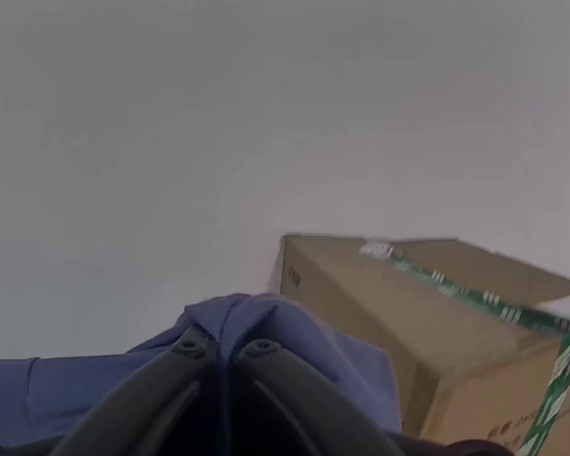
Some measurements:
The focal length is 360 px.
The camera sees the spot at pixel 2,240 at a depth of 70.2 centimeters.
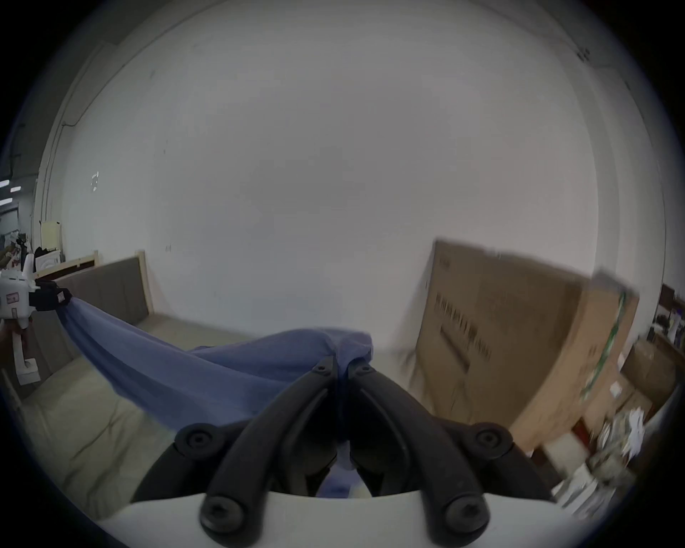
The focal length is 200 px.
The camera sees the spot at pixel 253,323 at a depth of 84.9 centimeters.
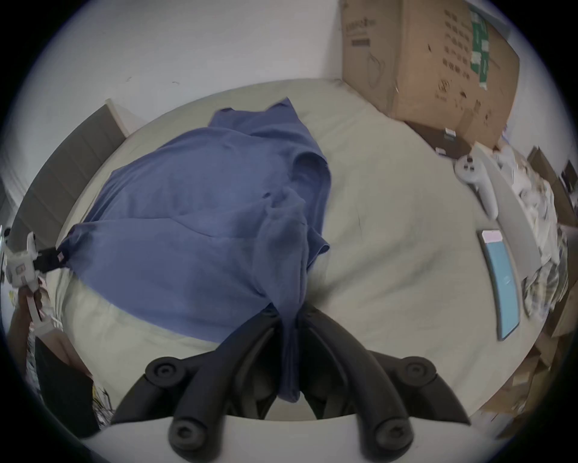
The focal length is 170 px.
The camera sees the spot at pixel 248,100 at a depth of 37.2 centimeters.
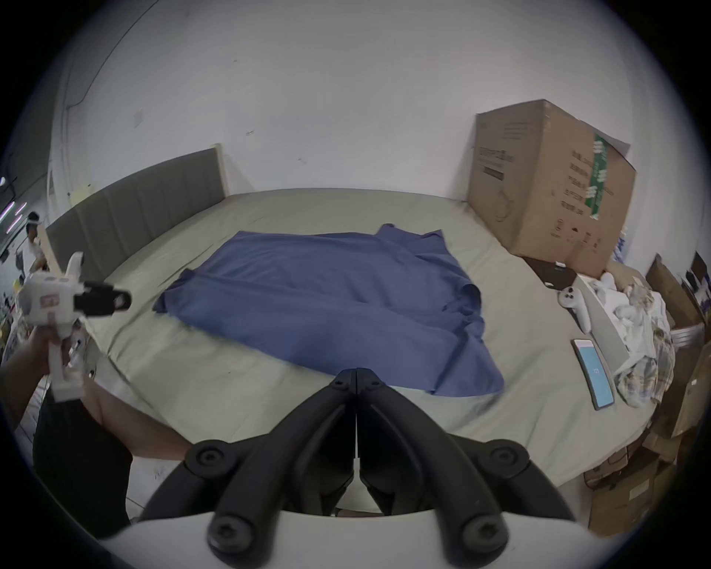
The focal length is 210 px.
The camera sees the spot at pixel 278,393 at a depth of 23.7 centimeters.
